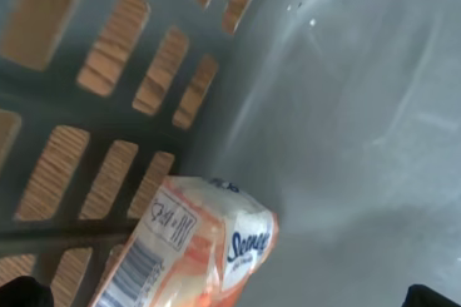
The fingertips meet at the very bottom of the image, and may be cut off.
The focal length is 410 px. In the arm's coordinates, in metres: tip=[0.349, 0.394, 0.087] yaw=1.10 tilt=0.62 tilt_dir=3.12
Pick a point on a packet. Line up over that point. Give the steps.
Packet: at (201, 244)
Spot straight below the gripper: (256, 274)
Gap right in the image ≈ -0.009 m
Gap up in the image ≈ 0.012 m
Image right, in the arm's axes = (cos(yaw), sin(yaw)) = (cos(1.10), sin(1.10)) = (0.454, 0.891)
Image up, in the arm's axes = (-sin(yaw), cos(yaw)) = (-0.891, 0.454)
Move = gap right × image right + gap up × image up = -0.009 × (0.454, 0.891) + 0.012 × (-0.891, 0.454) = (-0.015, -0.003) m
New position = tip + move = (0.349, 0.394) + (-0.015, -0.003) = (0.334, 0.391) m
Length of the move = √((-0.015)² + (-0.003)²) = 0.015 m
Lined up before moving (within 0.02 m)? 0.015 < 0.02, so yes
